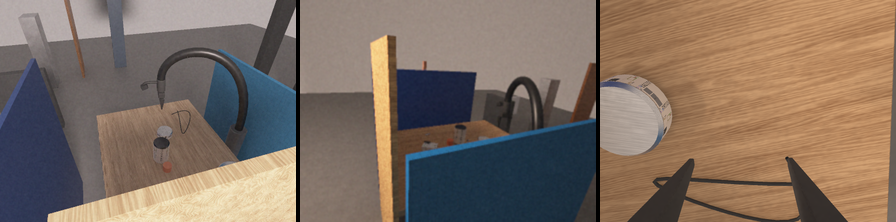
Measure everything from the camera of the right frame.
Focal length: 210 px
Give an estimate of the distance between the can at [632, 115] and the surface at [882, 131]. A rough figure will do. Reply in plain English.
The can at [632, 115] and the surface at [882, 131] sit about 282 millimeters from each other.
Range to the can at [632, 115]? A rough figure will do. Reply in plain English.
The distance between the lens and the can at [632, 115] is 207 millimeters.
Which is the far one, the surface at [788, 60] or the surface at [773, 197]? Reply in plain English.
Measured from the camera, the farther of the surface at [788, 60] and the surface at [773, 197] is the surface at [773, 197].
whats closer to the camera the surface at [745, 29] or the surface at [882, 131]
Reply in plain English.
Of the surface at [745, 29] and the surface at [882, 131], the lower depth value goes to the surface at [745, 29].
